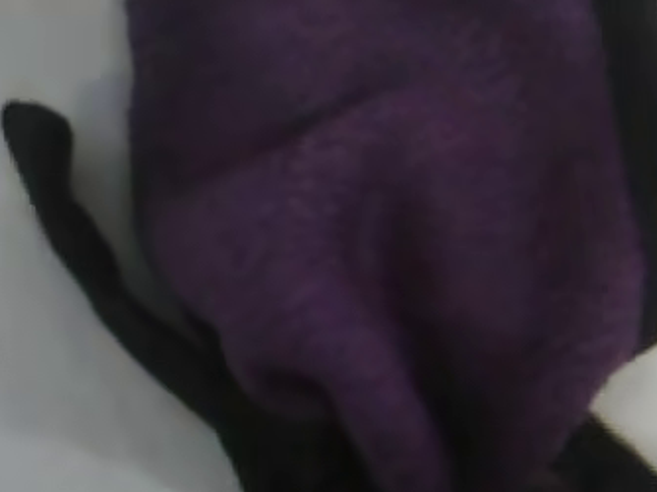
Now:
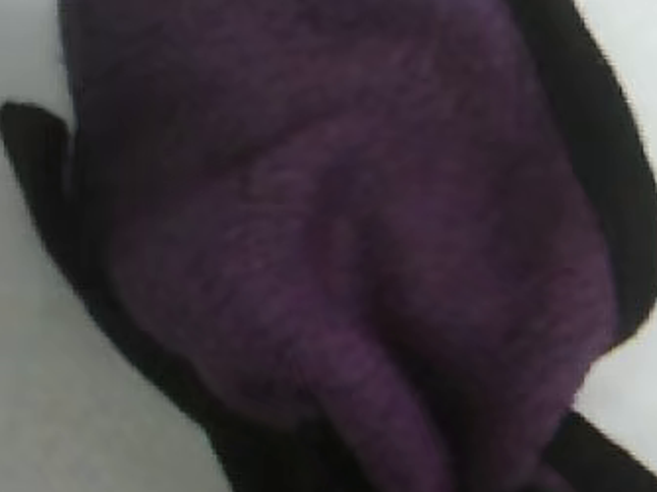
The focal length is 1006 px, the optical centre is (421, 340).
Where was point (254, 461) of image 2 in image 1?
moved
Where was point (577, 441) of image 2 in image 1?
moved
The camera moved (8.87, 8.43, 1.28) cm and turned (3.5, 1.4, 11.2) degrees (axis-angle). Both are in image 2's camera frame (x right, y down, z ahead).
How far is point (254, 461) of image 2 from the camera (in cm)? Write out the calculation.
Match in image 1: it moved, so can't triangulate
Depth by eye ≈ 12.8 cm
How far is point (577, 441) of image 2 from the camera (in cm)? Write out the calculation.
Match in image 1: it moved, so can't triangulate
Depth by eye ≈ 12.9 cm
